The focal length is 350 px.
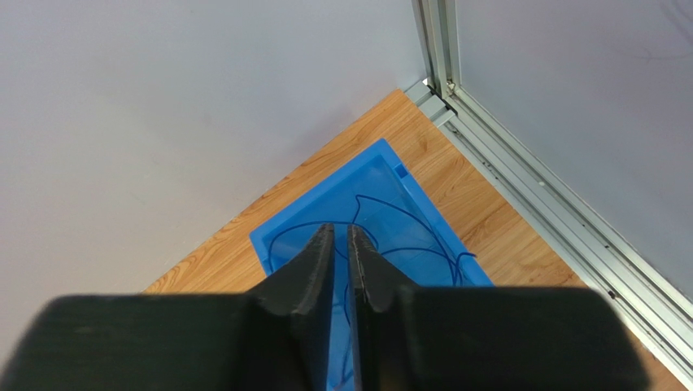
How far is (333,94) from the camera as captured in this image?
0.40m

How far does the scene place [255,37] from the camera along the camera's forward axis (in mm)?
292

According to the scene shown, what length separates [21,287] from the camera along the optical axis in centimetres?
36.0

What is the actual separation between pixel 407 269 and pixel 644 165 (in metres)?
0.22

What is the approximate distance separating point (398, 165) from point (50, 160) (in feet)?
0.92

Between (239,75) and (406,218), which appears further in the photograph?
(406,218)

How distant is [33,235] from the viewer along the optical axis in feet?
1.05

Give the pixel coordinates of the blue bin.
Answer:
(313, 195)

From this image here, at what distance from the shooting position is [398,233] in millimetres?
386

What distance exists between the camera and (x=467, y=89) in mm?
450

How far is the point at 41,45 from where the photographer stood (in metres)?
0.22

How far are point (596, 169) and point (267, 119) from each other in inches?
12.66

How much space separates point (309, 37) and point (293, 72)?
0.122 feet

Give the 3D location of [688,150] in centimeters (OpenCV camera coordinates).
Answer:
(21.5, -2.6, 21.7)

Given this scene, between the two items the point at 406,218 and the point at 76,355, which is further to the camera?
the point at 406,218

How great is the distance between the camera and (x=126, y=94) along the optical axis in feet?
0.88

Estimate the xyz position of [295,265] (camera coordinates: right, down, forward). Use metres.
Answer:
(-0.013, 0.020, 0.099)

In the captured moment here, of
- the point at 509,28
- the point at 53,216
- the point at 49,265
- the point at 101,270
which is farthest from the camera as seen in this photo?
the point at 101,270
